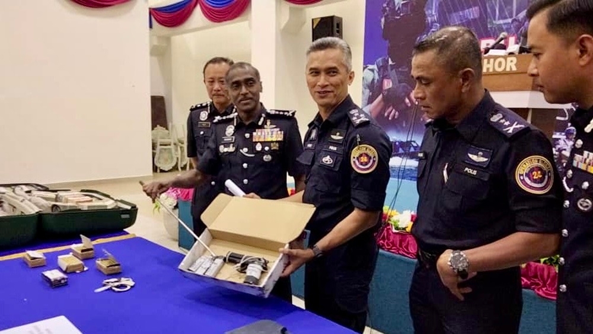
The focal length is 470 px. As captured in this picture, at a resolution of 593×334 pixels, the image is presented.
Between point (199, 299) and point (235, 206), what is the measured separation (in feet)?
1.10

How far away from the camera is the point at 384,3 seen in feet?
20.4

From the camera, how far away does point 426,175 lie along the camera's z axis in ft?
4.62

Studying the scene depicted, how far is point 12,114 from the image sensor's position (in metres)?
6.60

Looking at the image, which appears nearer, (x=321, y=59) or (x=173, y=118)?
(x=321, y=59)

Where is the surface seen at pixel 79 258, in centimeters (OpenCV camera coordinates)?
(-77, 33, 166)

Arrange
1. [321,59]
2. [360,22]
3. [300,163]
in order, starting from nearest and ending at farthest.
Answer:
[321,59], [300,163], [360,22]

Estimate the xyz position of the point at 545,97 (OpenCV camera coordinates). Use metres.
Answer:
(0.58, -0.16, 1.08)

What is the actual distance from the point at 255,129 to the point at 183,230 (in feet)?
6.96

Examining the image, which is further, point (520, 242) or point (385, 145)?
point (385, 145)

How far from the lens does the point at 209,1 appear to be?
802 cm

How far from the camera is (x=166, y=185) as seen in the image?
6.61 feet

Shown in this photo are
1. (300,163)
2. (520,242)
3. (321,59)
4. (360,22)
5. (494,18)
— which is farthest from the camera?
(360,22)

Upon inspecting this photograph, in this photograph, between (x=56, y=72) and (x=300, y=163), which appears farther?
(x=56, y=72)

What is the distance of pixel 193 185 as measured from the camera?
240 cm

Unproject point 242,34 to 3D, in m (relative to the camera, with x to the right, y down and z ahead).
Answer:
(-1.07, -2.66, 9.35)

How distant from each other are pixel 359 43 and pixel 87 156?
4533mm

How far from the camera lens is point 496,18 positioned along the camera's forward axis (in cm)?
514

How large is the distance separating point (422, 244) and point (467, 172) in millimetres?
258

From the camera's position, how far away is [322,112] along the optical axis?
1.74 metres

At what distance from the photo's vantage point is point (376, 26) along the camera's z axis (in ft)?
20.9

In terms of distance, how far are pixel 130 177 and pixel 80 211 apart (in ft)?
19.9

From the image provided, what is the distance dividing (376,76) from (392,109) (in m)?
0.53
